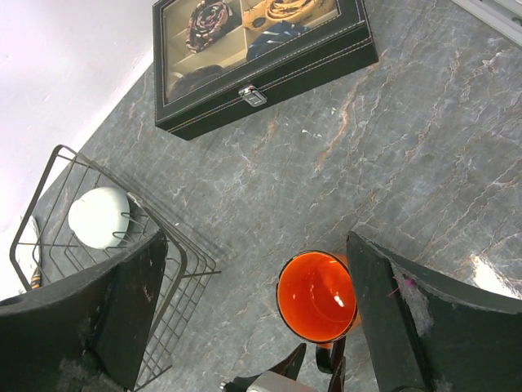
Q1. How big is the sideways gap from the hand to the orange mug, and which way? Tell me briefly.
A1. Something like 7.2 centimetres right.

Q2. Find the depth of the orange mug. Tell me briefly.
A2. Close to 39.4 centimetres.

